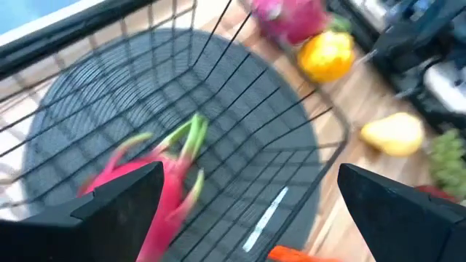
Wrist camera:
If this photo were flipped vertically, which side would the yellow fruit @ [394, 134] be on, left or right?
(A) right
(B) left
(A) right
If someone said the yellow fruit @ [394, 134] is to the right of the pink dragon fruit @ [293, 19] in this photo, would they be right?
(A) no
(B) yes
(B) yes
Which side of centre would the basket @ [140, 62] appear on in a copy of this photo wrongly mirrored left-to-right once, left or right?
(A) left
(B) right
(B) right
